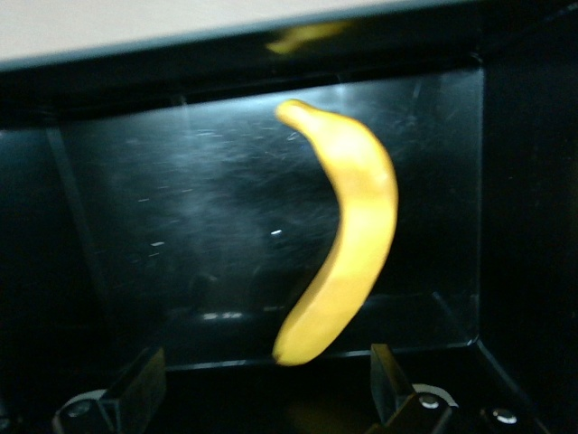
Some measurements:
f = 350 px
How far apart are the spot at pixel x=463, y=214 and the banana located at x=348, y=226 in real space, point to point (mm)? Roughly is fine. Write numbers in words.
one hundred ten millimetres
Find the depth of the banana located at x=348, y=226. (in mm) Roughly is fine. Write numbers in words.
one hundred ninety-eight millimetres
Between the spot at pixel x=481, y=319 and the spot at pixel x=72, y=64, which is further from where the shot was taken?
the spot at pixel x=481, y=319
